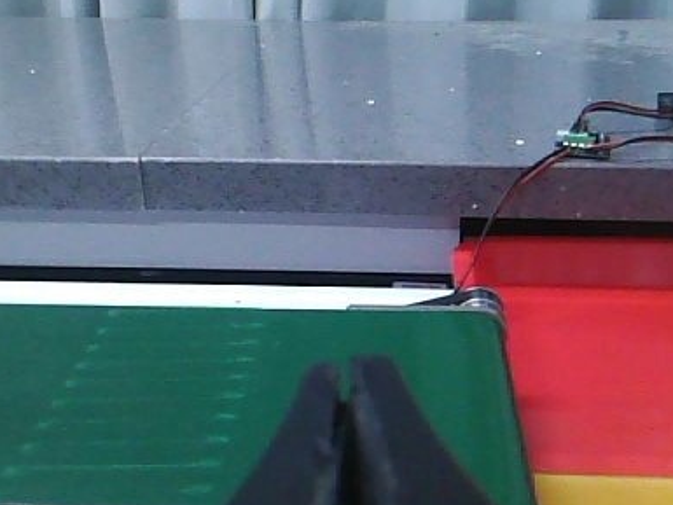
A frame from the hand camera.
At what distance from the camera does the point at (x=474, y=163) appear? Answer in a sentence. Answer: It's 56.6 cm away.
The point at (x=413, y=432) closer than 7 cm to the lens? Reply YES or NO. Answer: NO.
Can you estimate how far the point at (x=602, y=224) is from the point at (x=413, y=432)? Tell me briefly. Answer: About 53.1 cm.
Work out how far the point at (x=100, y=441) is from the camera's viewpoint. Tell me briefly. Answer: Approximately 34.5 cm.
